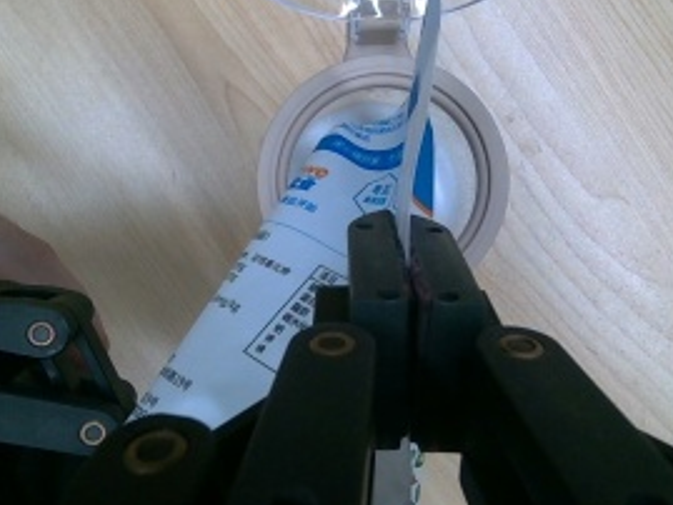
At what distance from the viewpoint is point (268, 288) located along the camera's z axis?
0.418 ft

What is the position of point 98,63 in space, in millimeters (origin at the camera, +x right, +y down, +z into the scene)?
(-114, -91, 260)

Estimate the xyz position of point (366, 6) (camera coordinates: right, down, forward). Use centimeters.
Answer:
(0.8, -6.9, 15.0)

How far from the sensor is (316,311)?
0.298ft

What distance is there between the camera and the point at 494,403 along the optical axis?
0.224ft

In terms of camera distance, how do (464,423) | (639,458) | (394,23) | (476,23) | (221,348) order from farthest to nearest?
(476,23) → (394,23) → (221,348) → (464,423) → (639,458)

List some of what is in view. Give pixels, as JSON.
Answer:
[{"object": "narrow strip", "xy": [424, 78]}]

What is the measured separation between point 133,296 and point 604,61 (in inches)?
9.98

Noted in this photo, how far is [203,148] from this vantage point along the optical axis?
0.856 ft

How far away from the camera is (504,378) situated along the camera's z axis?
0.220 feet

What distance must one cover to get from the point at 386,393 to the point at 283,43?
0.216 m

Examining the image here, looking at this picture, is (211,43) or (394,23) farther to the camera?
(211,43)

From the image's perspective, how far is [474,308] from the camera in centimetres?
7.9

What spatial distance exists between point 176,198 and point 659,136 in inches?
9.25

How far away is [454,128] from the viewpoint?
0.558 feet

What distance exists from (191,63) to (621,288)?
23.4 cm

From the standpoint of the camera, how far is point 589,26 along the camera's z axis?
255mm

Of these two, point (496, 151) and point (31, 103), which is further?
point (31, 103)
